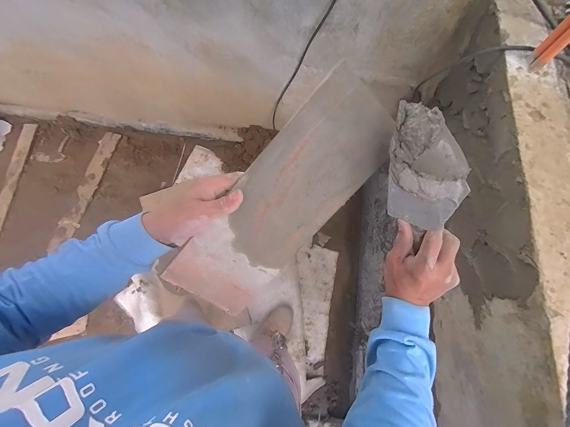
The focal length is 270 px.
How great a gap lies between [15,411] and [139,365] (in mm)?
99

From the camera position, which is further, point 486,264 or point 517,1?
point 517,1

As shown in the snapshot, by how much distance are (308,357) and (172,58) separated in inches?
59.20

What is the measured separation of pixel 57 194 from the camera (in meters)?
1.628

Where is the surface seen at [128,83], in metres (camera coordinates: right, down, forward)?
(-0.803, -0.670, 1.390)

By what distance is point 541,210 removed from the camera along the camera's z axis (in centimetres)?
52.0

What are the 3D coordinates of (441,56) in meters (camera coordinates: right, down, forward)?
(0.556, -0.557, 0.965)

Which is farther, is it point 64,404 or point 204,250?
point 204,250

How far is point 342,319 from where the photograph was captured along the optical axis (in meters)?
1.417

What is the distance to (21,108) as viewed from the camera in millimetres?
1655

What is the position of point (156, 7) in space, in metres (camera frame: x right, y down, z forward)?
(-0.444, -0.714, 0.927)

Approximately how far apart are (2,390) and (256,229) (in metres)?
0.252

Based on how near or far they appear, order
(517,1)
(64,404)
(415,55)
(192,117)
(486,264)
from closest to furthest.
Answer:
1. (64,404)
2. (486,264)
3. (517,1)
4. (415,55)
5. (192,117)

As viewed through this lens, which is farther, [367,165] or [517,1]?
[517,1]

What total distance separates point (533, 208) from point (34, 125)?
2380 mm

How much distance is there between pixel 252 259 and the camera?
378 mm

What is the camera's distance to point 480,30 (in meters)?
0.736

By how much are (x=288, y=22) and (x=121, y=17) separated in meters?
0.639

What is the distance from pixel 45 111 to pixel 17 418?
2.107 metres

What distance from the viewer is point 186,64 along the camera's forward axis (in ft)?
3.965

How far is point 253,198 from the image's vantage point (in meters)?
0.342

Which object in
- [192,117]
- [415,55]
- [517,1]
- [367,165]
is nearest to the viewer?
[367,165]

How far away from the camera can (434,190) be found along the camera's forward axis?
11.75 inches
